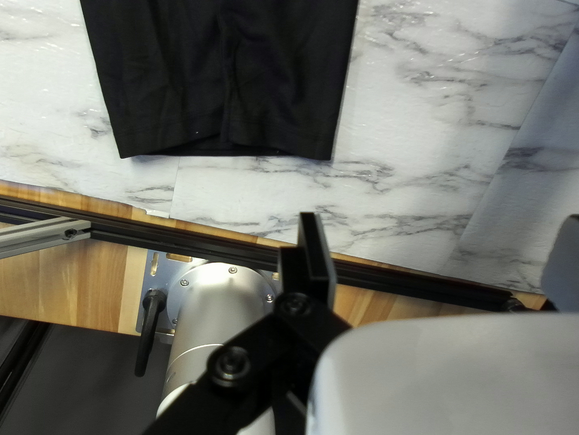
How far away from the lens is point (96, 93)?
0.364 metres

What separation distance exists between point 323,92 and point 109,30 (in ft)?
0.614

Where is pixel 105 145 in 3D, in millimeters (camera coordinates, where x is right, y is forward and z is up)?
(-173, 386, 67)

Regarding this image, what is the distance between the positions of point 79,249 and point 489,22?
448 millimetres

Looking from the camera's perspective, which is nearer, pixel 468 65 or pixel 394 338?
pixel 394 338

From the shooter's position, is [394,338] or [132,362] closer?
[394,338]

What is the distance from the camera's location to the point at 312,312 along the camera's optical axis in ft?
0.338

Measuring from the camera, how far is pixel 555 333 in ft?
0.261

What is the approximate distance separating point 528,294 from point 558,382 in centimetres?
51.7

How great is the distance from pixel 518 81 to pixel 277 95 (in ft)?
0.716

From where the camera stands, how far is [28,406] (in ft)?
2.450

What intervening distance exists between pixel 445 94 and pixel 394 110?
47 millimetres

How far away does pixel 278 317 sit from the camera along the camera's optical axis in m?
0.103

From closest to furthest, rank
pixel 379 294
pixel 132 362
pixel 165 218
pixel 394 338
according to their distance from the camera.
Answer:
pixel 394 338 → pixel 165 218 → pixel 379 294 → pixel 132 362

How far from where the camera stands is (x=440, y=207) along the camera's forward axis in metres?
0.453

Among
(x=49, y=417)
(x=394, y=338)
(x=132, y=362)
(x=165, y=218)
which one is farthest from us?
(x=132, y=362)

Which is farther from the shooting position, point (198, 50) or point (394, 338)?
point (198, 50)

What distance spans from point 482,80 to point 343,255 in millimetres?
213

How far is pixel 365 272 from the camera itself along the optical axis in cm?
47.4

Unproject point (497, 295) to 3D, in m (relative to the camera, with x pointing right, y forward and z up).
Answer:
(0.240, 0.509, -0.090)

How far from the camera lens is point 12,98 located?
35.8 centimetres

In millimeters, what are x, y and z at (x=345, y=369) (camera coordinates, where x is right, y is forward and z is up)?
(9, 73, -26)

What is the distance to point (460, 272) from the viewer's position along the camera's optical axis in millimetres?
496
